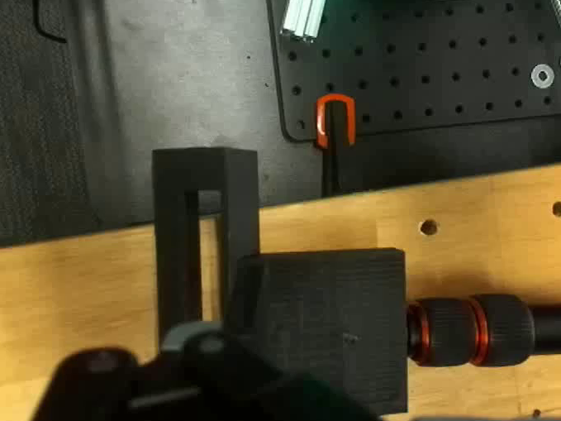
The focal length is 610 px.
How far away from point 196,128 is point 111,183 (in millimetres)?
72

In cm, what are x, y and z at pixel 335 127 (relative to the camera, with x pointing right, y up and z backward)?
(4.1, 6.1, -44.5)

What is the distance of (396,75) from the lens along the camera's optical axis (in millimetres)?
458

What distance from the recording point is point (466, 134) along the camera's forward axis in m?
0.473

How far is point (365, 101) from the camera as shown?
1.497 feet

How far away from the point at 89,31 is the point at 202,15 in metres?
0.080

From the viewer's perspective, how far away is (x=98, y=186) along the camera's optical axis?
443 millimetres

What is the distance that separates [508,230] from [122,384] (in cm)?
28.3

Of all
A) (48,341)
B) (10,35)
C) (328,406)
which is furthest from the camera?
(10,35)

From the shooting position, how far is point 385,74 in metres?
0.457

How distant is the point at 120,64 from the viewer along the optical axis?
442 mm

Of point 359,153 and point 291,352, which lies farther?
point 359,153

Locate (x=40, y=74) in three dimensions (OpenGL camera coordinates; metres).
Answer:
(-0.443, 0.251, -1.151)

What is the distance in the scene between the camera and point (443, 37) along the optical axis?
461mm

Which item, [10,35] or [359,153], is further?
[10,35]

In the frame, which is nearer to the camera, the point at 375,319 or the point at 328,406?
the point at 328,406

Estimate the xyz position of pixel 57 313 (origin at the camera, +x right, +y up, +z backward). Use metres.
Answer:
(-0.111, -0.051, -0.312)

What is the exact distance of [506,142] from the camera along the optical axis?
1.568 feet

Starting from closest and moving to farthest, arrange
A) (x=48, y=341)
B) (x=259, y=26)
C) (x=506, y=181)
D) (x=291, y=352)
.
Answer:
(x=291, y=352) < (x=48, y=341) < (x=506, y=181) < (x=259, y=26)

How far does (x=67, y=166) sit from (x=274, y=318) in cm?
97.3

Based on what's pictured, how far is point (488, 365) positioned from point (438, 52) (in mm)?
258

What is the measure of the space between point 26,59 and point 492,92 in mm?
945

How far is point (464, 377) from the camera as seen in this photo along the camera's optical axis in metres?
0.339
